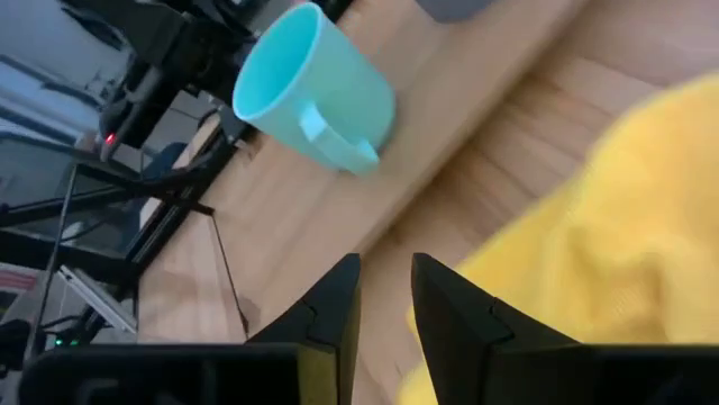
- What's the end-to-end length of the turquoise mug (cm)?
= 11.4
- Give me the width of the turquoise mug, please. In cm, please.
= 7.6
- Guess how far the turquoise mug is from the lens. In cm, please.
= 20.8
